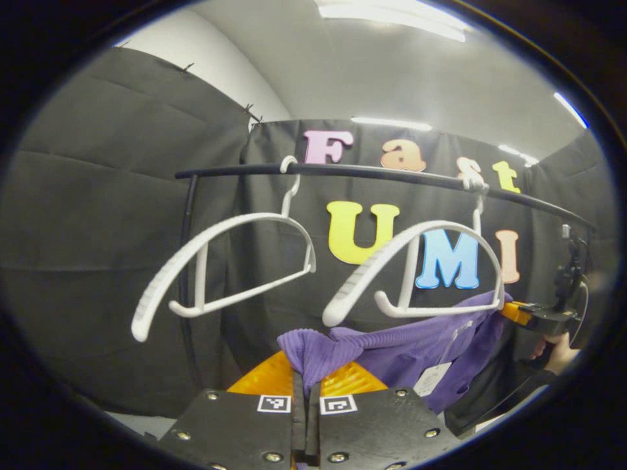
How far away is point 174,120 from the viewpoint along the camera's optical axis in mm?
632

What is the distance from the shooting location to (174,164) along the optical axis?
686mm

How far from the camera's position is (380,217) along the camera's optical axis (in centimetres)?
88.9

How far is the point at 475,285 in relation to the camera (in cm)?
71.3

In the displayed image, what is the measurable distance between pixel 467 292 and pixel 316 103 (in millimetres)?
2455

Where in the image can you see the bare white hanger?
(412, 270)

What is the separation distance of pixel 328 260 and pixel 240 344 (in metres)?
0.66

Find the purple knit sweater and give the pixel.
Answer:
(405, 349)

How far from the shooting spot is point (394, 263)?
2.699 feet

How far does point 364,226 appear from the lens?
90.1 centimetres

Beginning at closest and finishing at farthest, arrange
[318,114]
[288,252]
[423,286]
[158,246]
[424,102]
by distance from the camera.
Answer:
[158,246] → [423,286] → [288,252] → [424,102] → [318,114]

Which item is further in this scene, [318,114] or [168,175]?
[318,114]

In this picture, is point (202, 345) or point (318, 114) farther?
point (318, 114)

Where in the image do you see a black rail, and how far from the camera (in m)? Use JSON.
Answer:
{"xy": [380, 173], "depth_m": 0.252}

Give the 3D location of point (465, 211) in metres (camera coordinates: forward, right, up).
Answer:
(0.779, 0.712, 0.128)

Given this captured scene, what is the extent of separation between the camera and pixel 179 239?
2.431 ft

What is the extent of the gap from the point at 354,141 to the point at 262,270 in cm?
87.7

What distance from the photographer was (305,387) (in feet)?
0.25

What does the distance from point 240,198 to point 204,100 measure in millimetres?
678

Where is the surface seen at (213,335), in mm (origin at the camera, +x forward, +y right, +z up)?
(846, -497, -574)
